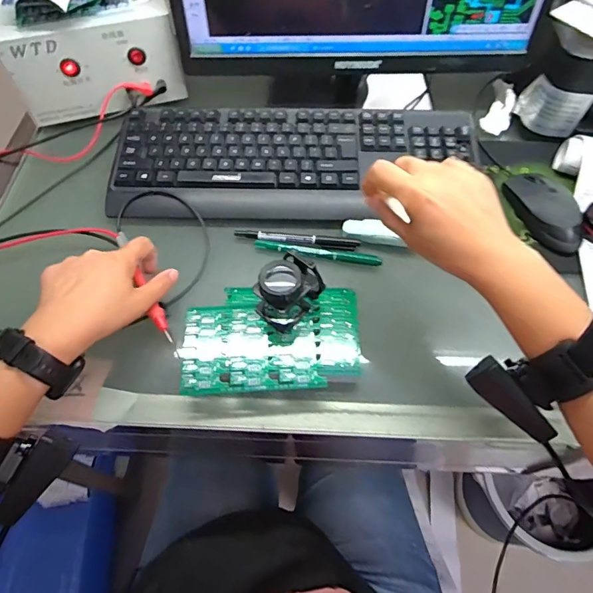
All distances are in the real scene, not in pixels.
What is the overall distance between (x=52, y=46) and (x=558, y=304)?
1.918 ft

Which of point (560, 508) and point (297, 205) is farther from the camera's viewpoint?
point (560, 508)

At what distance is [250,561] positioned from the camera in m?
0.393

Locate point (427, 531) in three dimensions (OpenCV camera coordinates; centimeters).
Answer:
(29.2, 52.5, 97.1)

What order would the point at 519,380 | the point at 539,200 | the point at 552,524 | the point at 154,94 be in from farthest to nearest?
the point at 552,524 → the point at 154,94 → the point at 539,200 → the point at 519,380

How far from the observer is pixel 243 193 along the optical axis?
1.622 ft

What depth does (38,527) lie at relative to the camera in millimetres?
945

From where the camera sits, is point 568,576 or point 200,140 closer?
point 200,140

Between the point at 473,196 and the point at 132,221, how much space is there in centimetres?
36.2

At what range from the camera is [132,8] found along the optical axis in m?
0.517

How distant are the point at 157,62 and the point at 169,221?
8.84 inches

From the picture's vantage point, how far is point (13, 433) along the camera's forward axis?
12.85 inches

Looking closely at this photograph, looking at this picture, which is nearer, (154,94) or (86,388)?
(86,388)

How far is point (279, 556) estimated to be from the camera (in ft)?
1.320

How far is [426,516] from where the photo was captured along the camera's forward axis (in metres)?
0.989

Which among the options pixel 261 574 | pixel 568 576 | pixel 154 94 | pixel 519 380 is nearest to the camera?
pixel 519 380

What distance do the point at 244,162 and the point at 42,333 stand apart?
0.940ft

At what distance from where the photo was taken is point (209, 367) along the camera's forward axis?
39.0 cm

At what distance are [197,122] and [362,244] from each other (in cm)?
25.6

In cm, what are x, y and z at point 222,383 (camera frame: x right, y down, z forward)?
(-6.5, 7.7, 38.2)

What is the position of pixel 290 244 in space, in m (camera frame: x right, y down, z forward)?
(-0.006, -0.058, 0.481)

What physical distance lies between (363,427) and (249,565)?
0.530ft

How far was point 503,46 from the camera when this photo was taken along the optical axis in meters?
0.528
